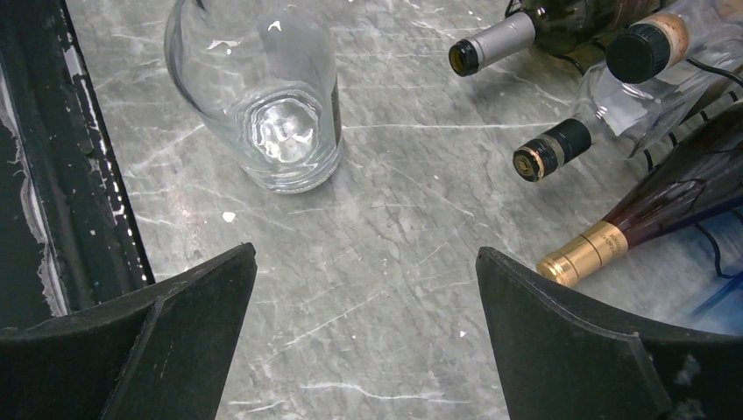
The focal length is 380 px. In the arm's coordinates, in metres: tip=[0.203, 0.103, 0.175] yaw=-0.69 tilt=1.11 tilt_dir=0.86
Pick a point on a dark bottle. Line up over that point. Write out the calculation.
Dark bottle: pixel (553, 24)
Going straight down, the gripper lands at: (363, 280)
Gap right in the image ≈ 0.155 m
Gap up in the image ≈ 0.207 m
Image right, in the arm's axes = (cos(yaw), sin(yaw)) = (cos(-0.69), sin(-0.69)) = (0.771, -0.637)
Image up, in the arm's axes = (-sin(yaw), cos(yaw)) = (0.637, 0.771)
Move = gap right × image right + gap up × image up = 0.155 × (0.771, -0.637) + 0.207 × (0.637, 0.771) = (0.251, 0.061) m
New position = tip + move = (0.203, 0.103) + (0.251, 0.061) = (0.454, 0.164) m
Distance to move = √(0.251² + 0.061²) = 0.258 m
Lined up before the move (within 0.02 m)? 0.258 ≥ 0.02, so no
